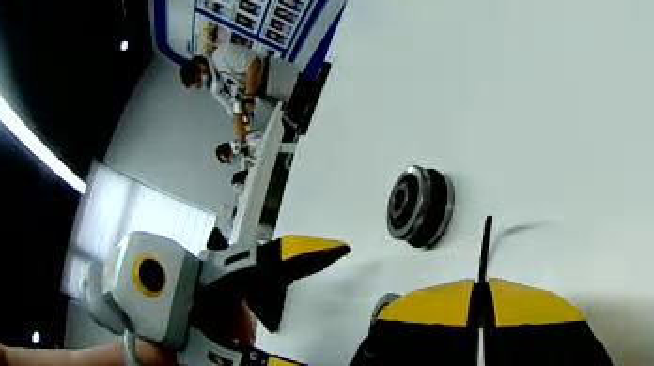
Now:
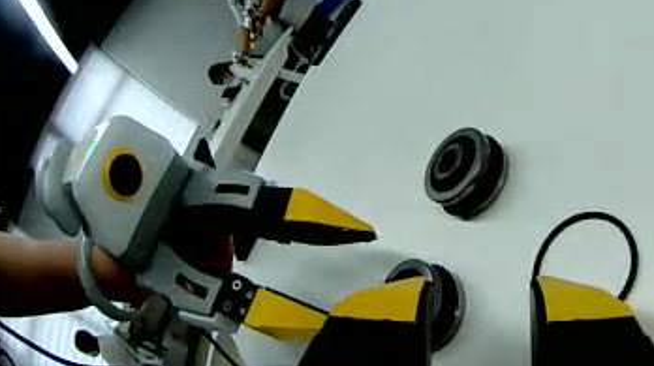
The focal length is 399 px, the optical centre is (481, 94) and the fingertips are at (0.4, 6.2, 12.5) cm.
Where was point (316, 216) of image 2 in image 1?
[305, 248]
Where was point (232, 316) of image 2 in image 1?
out of view
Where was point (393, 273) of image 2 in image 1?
[377, 306]
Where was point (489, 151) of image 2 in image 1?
[430, 183]
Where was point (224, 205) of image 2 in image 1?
[233, 272]
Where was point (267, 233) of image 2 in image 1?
[274, 282]
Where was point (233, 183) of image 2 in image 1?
[238, 252]
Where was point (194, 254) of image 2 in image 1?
[218, 333]
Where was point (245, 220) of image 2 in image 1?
[253, 276]
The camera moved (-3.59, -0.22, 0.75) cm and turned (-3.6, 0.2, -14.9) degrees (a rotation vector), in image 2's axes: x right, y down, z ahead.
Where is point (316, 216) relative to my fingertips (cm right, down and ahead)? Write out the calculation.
Same point in image 1: (305, 248)
Lens distortion: too large to triangulate
Depth by eye ≈ 17.7 cm
Right of the camera ≈ -8.1 cm
Down from the camera ≈ 6.0 cm
From the fingertips = (right, down, depth) - fingertips = (-8.1, 6.0, 17.7) - (0.4, 6.2, 12.5) = (-8.5, -0.2, 5.2) cm
Would closing now pinch that exact spot? no
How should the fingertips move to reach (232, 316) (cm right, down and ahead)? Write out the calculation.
Same point in image 1: out of view, so can't triangulate
Depth by eye ≈ 13.8 cm
Right of the camera ≈ -11.7 cm
Down from the camera ≈ 10.4 cm
From the fingertips = (right, down, depth) - fingertips = (-11.7, 10.4, 13.8) - (0.4, 6.2, 12.5) = (-12.1, 4.2, 1.3) cm
Would closing now pinch that exact spot? no
